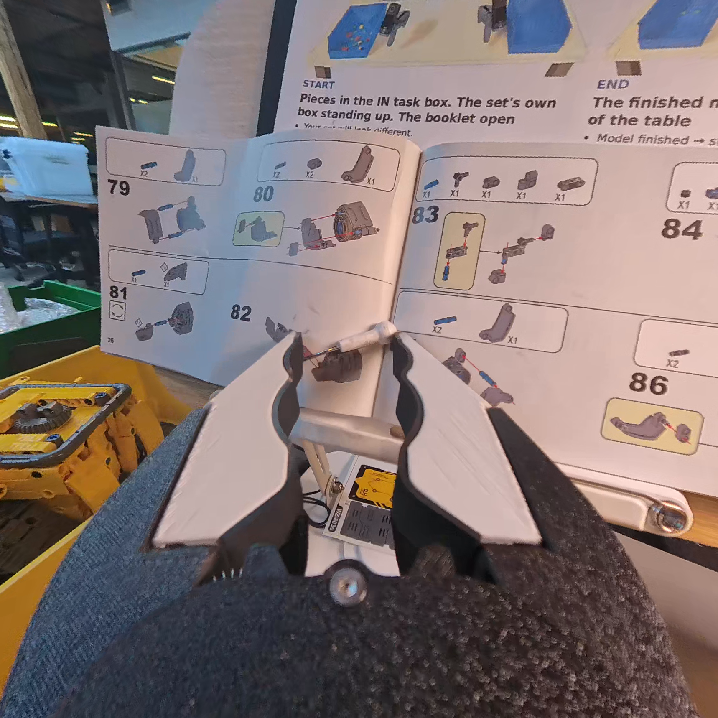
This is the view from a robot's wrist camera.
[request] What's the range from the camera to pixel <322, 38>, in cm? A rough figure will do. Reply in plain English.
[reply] In camera coordinates, pixel <322, 38> has a depth of 17 cm.
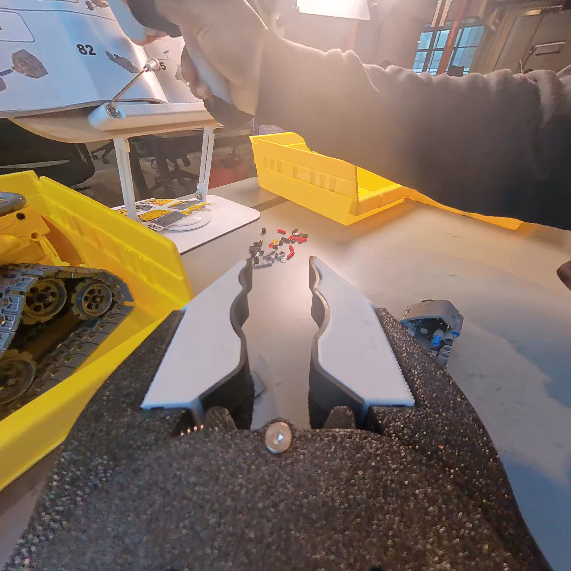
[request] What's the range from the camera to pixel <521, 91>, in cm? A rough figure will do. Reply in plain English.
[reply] In camera coordinates, pixel <521, 91> has a depth of 19 cm.
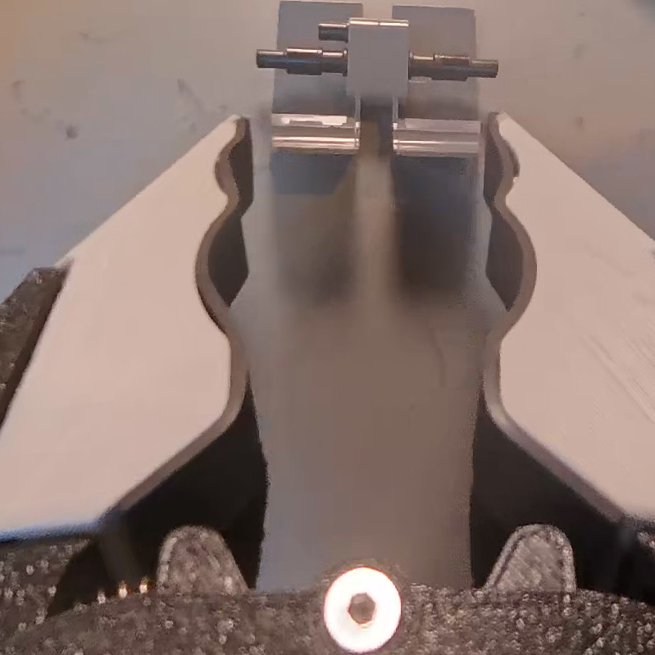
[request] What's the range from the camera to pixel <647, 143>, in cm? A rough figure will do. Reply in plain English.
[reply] In camera coordinates, pixel <647, 143> has a depth of 17 cm.
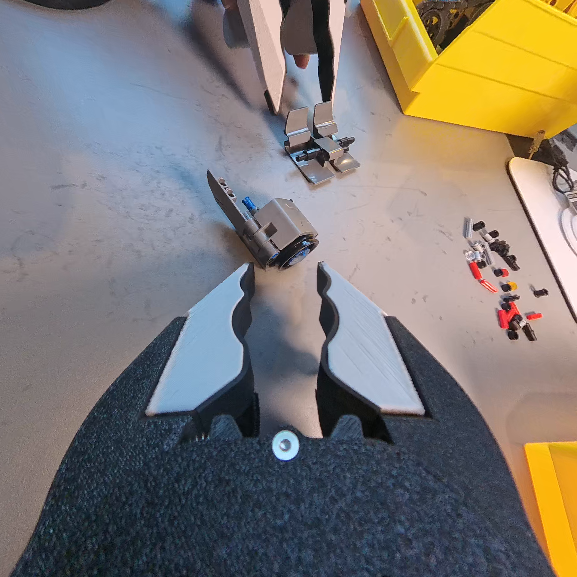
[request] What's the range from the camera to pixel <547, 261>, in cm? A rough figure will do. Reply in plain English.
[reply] In camera coordinates, pixel <547, 261> has a depth of 26 cm.
